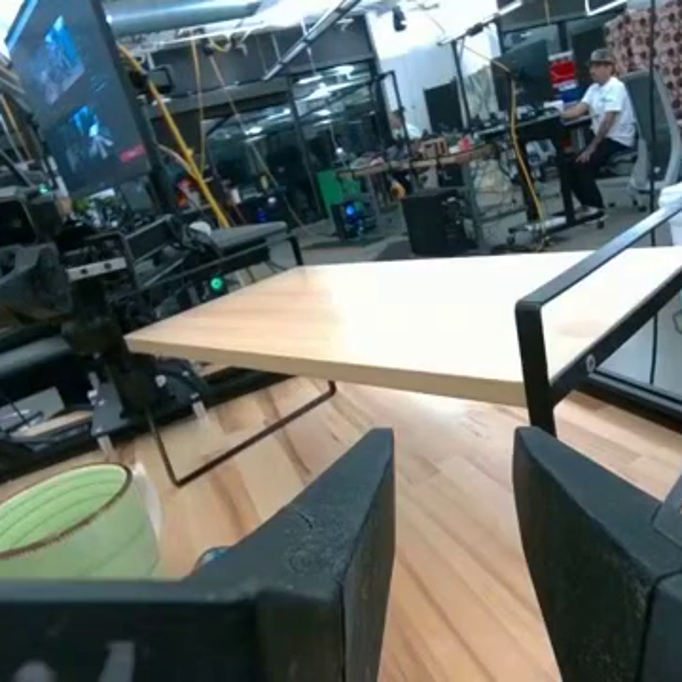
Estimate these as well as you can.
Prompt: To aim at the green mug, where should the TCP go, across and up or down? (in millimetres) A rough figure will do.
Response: 179 to the left, 142 down

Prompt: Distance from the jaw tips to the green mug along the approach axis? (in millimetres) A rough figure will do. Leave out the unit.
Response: 161

